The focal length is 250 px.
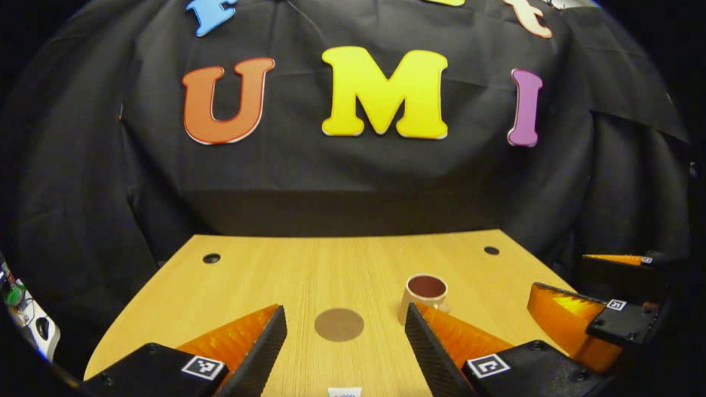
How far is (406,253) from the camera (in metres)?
0.614

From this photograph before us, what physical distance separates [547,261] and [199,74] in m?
1.471

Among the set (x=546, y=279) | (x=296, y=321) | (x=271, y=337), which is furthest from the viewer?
(x=546, y=279)

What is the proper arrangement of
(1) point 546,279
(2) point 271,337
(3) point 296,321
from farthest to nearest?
(1) point 546,279, (3) point 296,321, (2) point 271,337

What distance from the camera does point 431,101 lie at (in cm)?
61.3

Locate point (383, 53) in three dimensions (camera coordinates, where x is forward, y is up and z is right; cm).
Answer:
(56.0, 46.3, 8.5)

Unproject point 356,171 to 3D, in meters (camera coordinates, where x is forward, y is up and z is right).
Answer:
(0.651, 0.084, 0.009)

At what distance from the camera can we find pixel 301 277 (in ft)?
1.667

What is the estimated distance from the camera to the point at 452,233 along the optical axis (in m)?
0.743

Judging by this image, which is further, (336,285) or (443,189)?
(443,189)

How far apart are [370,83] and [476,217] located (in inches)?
22.66

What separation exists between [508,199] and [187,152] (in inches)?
41.14

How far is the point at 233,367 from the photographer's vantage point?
65 mm

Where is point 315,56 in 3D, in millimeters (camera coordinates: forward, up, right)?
(547, 440, -100)

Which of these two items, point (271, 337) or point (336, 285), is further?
point (336, 285)

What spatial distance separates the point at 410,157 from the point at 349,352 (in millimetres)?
558

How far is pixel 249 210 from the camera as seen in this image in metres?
0.653

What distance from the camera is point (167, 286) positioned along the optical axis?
0.402 metres

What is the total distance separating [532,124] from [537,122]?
32mm

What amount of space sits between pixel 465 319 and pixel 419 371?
149 mm

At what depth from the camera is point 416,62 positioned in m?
0.570

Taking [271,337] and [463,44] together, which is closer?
[271,337]

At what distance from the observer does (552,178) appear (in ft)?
2.098
